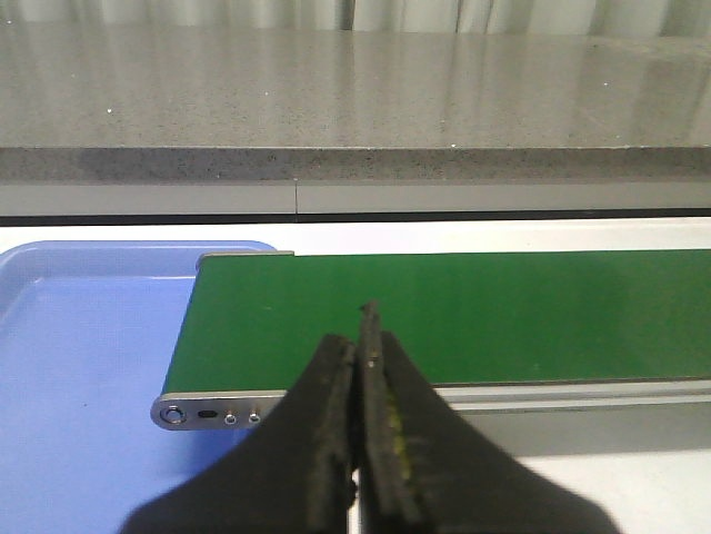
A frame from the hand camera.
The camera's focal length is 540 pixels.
Give a pixel on the belt, and its distance along the optical axis in metres. Format: JSON
Answer: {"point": [466, 310], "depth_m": 0.402}
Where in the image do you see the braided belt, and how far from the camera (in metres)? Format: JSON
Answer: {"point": null, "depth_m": null}
How far is the blue tray at [78, 367] from where the picture was taken? (Unit: metres) Format: JSON
Answer: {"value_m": 0.427}
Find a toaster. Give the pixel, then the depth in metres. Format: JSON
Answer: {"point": null, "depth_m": null}
